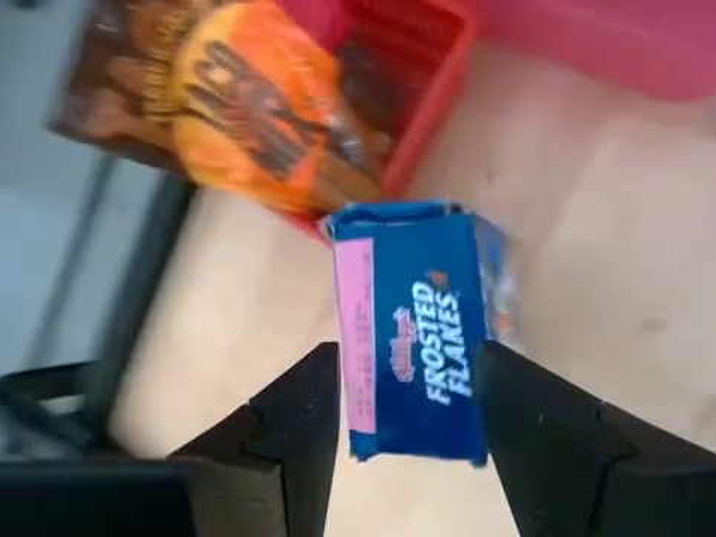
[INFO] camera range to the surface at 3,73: 69 inches.
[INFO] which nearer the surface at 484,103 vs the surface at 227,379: The surface at 484,103.
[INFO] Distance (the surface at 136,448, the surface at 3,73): 79 inches.
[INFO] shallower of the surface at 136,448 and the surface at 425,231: The surface at 425,231.
